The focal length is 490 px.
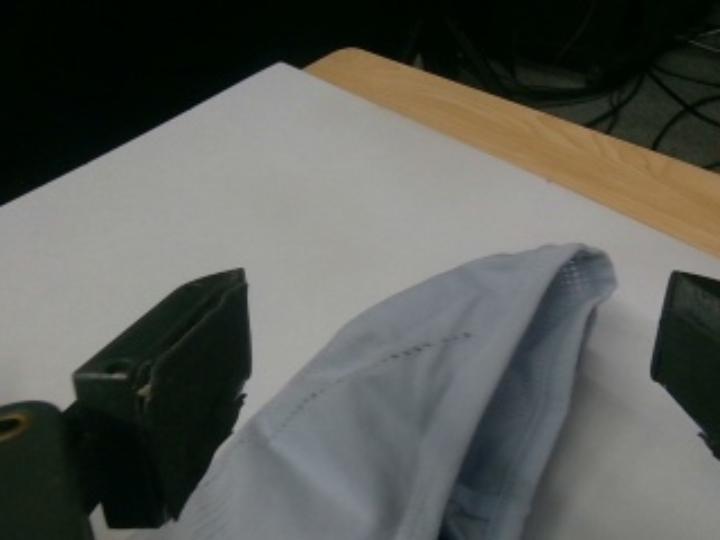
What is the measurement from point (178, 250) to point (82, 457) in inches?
13.80

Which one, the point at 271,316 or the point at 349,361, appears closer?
the point at 349,361

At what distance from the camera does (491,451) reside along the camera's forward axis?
20.9cm

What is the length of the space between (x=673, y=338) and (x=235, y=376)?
0.259 feet

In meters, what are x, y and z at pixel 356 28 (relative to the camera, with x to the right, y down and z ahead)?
(-0.007, -0.655, 1.323)

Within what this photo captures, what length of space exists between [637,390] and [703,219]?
0.163m

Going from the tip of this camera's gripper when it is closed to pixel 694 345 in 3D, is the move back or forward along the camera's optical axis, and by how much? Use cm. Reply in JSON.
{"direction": "back", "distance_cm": 3.2}

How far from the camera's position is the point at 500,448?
208mm

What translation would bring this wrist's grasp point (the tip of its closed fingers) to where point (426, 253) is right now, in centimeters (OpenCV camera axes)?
(2.7, -2.0, 22.0)

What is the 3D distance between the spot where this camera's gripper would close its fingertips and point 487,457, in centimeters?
12.7

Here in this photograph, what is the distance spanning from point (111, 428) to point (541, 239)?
0.294 metres

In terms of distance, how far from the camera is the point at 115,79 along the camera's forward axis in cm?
90.1

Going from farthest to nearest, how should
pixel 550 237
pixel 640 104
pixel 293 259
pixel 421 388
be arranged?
1. pixel 640 104
2. pixel 293 259
3. pixel 550 237
4. pixel 421 388

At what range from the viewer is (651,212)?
334 mm

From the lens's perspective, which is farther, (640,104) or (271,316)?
(640,104)

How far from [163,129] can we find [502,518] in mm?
519

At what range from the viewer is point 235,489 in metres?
0.222

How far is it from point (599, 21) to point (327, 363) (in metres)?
1.522

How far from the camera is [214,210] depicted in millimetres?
425

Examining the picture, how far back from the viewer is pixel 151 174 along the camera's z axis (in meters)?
0.490

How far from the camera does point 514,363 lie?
21.9 cm

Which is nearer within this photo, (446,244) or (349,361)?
(349,361)

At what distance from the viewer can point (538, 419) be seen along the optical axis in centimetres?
20.8

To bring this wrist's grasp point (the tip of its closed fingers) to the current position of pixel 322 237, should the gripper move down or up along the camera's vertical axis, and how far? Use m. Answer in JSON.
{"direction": "up", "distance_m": 0.033}

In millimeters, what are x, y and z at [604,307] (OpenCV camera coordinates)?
(140, 21, 268)

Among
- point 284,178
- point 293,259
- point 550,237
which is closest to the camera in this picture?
point 550,237

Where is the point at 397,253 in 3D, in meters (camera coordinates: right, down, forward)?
(0.026, -0.012, 0.339)
